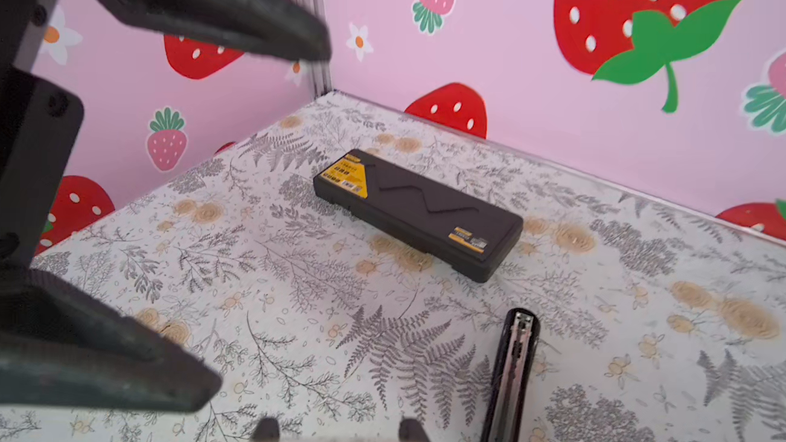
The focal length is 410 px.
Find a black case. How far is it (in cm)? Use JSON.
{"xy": [447, 223], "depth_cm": 44.3}
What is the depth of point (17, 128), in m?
0.106
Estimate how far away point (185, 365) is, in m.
0.090
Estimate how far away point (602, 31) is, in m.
0.464
